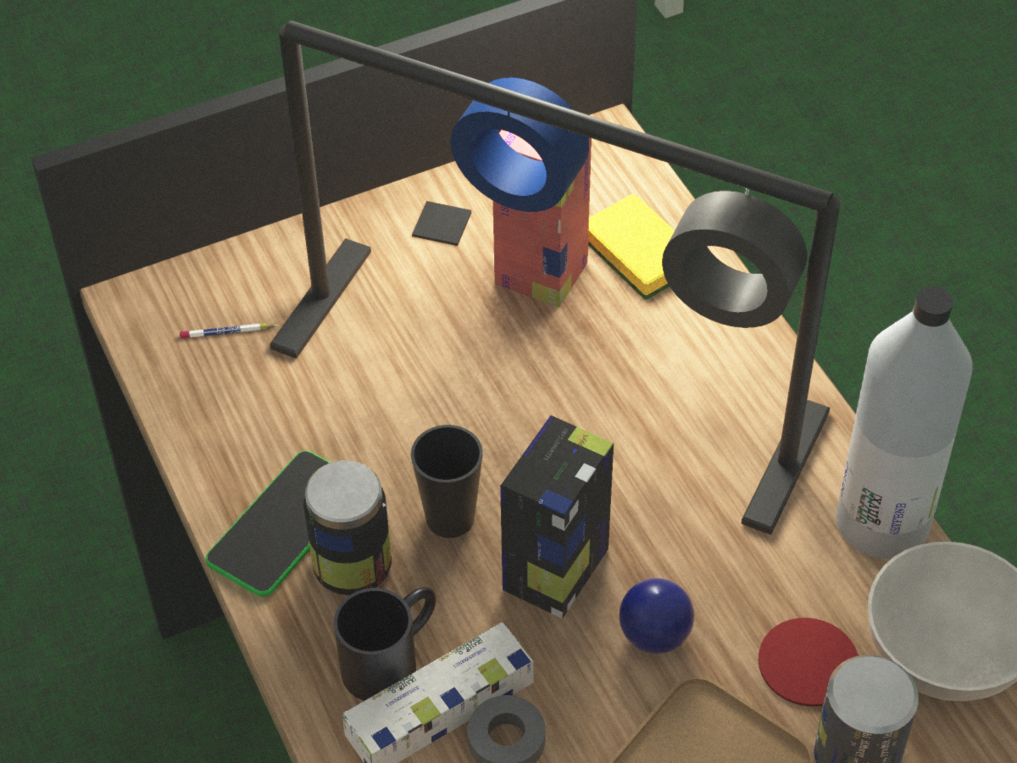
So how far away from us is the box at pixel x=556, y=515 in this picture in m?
Roughly 1.70 m.

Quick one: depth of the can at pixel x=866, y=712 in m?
Roughly 1.63 m.

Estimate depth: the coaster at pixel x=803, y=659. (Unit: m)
Roughly 1.79 m.

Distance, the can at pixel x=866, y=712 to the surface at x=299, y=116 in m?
Roughly 0.74 m.

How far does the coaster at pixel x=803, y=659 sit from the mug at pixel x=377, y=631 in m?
Roughly 0.38 m.

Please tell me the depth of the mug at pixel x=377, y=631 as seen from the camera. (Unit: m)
Roughly 1.80 m.

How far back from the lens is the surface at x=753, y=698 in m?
Roughly 1.77 m.

